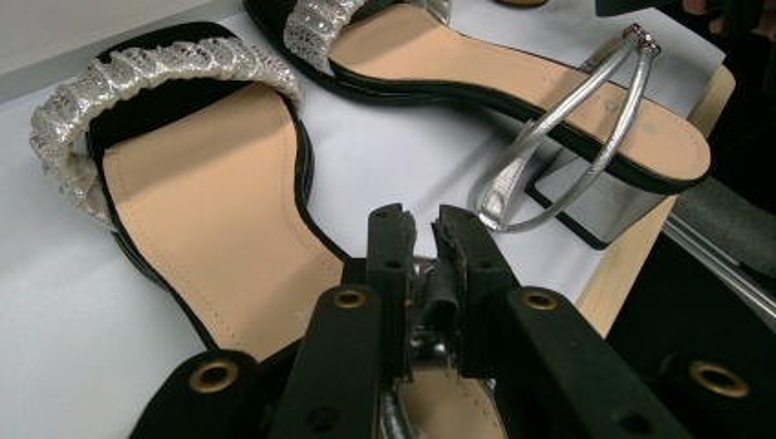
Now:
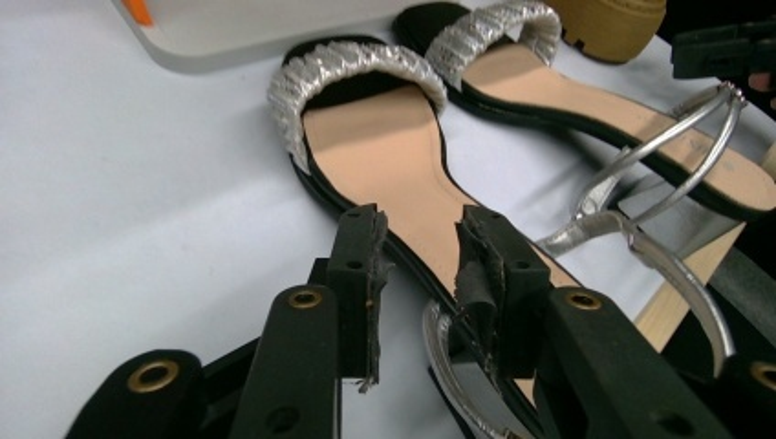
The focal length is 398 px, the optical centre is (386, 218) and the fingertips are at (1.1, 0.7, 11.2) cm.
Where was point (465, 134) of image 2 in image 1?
[345, 128]
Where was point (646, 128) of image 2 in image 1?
[552, 93]
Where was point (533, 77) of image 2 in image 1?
[424, 43]
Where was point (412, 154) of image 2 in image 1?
[257, 178]
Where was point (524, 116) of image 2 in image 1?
[411, 95]
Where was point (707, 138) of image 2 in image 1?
[624, 94]
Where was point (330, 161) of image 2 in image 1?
[139, 211]
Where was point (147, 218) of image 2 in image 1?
out of view
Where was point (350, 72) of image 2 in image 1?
[125, 93]
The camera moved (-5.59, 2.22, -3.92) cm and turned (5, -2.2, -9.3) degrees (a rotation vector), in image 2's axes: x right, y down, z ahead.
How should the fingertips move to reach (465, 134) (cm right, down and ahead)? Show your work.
Match in image 1: (345, 128)
Lens distortion: small
Corrected for the turn = (345, 128) rotated by (-5, 2.2, 9.3) degrees = (373, 160)
Disparity in x = 373 − 465 = -92 px
Pixels from centre = 373 − 386 = -13 px
Depth = (focal length × move right − pixels from centre × move ahead) / disparity = (398 × (-5.59) − (-13) × (-3.92)) / (-92) = (-2224.82 − 50.96) / (-92) = -2275.78 / (-92) = 24.7 cm
Right of the camera = (x − centre x) × depth / focal length = (465 − 386) × 24.7 / 398 = 4.9 cm
Down from the camera = (y − centre y) × depth / focal length = (134 − 218) × 24.7 / 398 = -5.2 cm
From the fingertips = (right, down, depth) − fingertips = (4.9, -5.2, 24.7) − (1.1, 0.7, 11.2) = (3.8, -5.9, 13.5) cm
If I closed now, would that point be between the fingertips? no
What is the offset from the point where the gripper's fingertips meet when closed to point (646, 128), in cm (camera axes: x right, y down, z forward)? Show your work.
Match in image 1: (552, 93)
Lens distortion: small
Corrected for the turn = (552, 93) rotated by (-5, 2.2, 9.3) degrees = (582, 158)
Disparity in x = 582 − 646 = -64 px
Pixels from centre = 582 − 386 = 196 px
Depth = (focal length × move right − pixels from centre × move ahead) / disparity = (398 × (-5.59) − 196 × (-3.92)) / (-64) = (-2224.82 − (-768.32)) / (-64) = -1456.5 / (-64) = 22.8 cm
Right of the camera ≈ 15.2 cm
Down from the camera ≈ -5.2 cm
From the fingertips = (right, down, depth) − fingertips = (15.2, -5.2, 22.8) − (1.1, 0.7, 11.2) = (14.1, -5.9, 11.6) cm
If I closed now, would that point be between the fingertips? no
